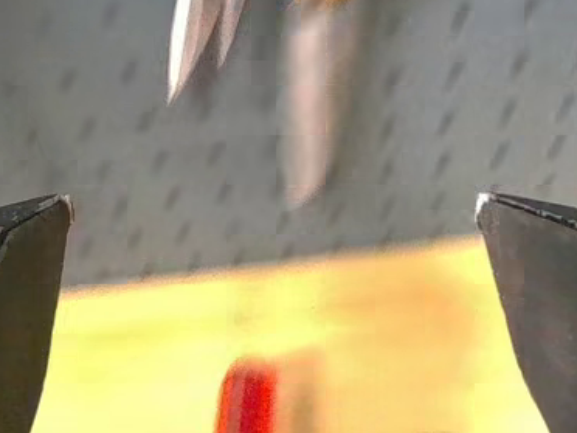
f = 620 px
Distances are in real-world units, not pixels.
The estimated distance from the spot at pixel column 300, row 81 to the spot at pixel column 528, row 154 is 10.8 cm.
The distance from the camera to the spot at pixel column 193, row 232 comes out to 29.1 cm.
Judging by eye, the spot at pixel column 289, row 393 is 27.6 cm from the camera.
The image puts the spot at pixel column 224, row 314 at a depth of 30.6 cm.
